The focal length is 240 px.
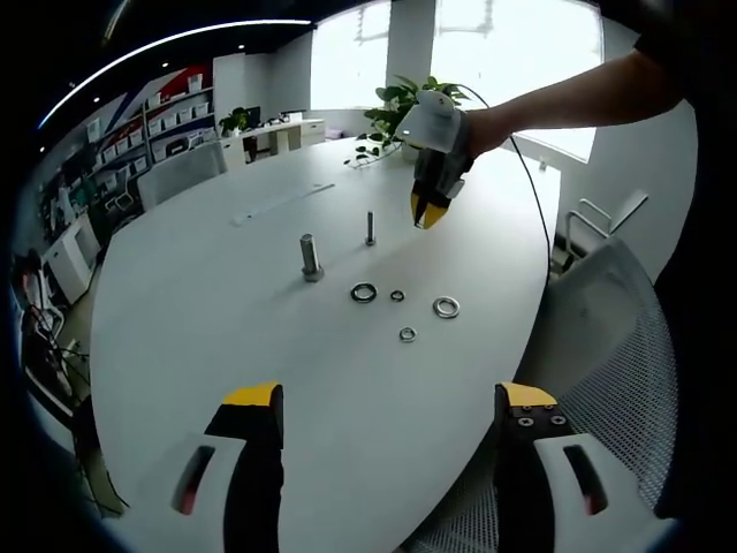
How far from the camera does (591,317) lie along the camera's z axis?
22.3cm

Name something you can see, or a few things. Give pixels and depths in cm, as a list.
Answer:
- large bolt (311, 256): 31.6 cm

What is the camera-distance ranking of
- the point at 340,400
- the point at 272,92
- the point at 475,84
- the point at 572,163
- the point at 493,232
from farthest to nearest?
the point at 272,92 → the point at 475,84 → the point at 572,163 → the point at 493,232 → the point at 340,400

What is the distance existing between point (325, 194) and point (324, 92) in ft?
10.806

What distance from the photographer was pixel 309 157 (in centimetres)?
89.8

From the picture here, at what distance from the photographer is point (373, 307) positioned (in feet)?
1.004

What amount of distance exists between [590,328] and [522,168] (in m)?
1.172

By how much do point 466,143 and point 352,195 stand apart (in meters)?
0.362

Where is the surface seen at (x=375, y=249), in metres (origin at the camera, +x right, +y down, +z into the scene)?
(-0.010, -0.054, 0.400)

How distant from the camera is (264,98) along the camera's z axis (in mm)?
2943

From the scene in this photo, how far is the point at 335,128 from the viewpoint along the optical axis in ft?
9.385

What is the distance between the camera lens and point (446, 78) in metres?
1.750

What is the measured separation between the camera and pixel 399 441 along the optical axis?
7.30 inches

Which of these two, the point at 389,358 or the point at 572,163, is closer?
the point at 389,358

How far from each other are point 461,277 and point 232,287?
35.0cm

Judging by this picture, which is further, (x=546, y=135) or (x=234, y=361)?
(x=546, y=135)

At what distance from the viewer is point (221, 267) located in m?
0.354

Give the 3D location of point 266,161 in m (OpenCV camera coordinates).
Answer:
(-0.504, -0.524, 0.886)
